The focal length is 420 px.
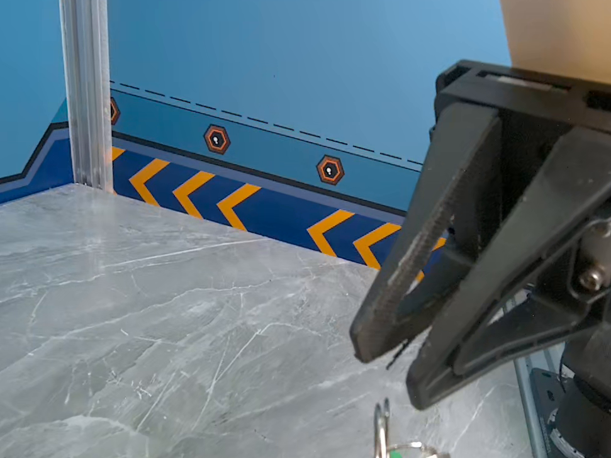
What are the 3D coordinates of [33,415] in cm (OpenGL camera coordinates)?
(-19.8, -13.2, -35.5)

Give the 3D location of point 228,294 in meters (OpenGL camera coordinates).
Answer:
(-0.087, -0.075, -0.531)

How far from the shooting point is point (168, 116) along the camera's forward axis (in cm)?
76.6

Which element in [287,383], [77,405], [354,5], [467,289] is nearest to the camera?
[467,289]

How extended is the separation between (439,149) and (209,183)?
0.681 meters

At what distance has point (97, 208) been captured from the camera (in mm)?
693

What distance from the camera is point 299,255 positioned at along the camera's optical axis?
65.1 cm

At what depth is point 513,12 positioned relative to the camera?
0.123 metres

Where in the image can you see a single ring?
[381,436]

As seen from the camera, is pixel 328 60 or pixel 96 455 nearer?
pixel 96 455

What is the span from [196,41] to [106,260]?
34.7 centimetres

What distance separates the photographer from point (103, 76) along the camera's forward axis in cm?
77.1

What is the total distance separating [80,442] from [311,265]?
351 millimetres

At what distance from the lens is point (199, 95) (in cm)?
73.7

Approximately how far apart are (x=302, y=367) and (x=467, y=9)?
49.2 centimetres

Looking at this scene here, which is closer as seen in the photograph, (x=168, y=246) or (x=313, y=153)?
(x=168, y=246)

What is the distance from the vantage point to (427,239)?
11.8 cm

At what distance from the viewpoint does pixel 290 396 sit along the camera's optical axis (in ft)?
1.296
